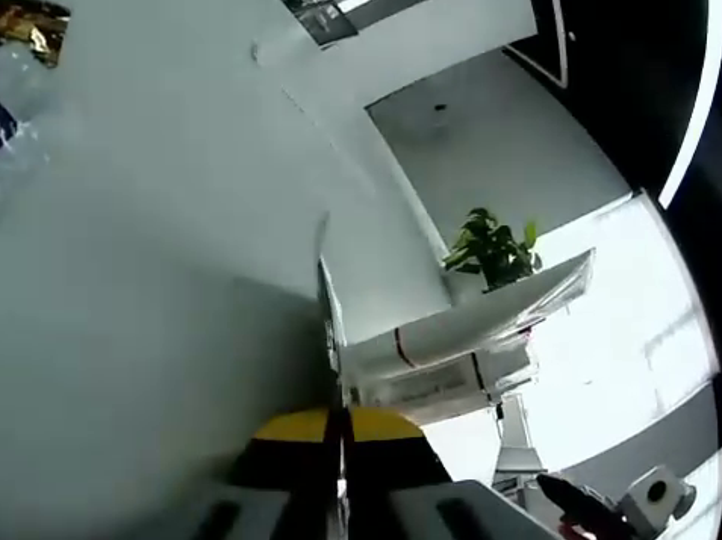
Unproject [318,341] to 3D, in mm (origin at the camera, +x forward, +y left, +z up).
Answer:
(191, 26, -44)

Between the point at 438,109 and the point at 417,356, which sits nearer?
the point at 417,356

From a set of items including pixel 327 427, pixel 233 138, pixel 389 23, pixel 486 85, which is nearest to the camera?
pixel 327 427

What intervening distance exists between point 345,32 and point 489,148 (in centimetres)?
176.9

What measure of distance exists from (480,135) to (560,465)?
116.88 inches

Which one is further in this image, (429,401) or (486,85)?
(486,85)

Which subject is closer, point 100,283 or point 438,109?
point 100,283

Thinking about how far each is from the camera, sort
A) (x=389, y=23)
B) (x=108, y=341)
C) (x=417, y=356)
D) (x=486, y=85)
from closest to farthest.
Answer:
(x=108, y=341) → (x=417, y=356) → (x=389, y=23) → (x=486, y=85)

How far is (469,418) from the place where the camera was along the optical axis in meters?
0.583

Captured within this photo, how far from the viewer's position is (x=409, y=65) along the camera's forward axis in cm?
244.3

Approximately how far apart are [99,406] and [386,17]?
2.865 m

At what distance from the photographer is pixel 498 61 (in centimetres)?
301.4

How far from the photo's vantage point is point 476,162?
2.743m

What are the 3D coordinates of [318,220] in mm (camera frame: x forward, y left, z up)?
(265, 35, 42)

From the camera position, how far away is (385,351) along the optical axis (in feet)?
0.732

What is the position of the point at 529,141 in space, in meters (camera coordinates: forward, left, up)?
(2.581, -1.634, 1.208)

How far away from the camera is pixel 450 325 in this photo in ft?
0.691

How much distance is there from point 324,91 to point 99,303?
0.556m

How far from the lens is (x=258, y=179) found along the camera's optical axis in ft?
0.651

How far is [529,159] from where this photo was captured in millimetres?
2535

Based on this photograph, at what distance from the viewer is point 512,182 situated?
254.8 centimetres

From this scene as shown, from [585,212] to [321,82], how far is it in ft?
8.512

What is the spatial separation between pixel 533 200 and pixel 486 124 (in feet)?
3.157
